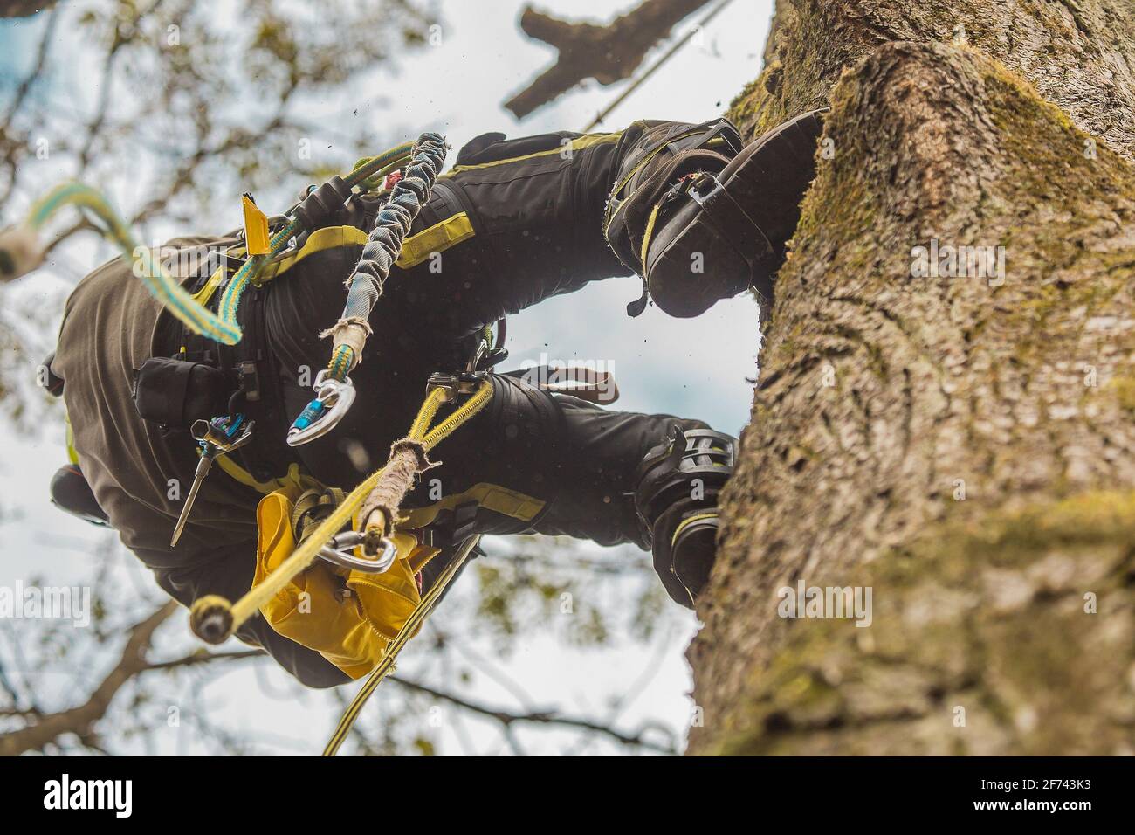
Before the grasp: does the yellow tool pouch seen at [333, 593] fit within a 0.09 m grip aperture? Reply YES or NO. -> NO
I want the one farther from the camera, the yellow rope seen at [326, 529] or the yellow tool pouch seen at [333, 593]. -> yellow tool pouch
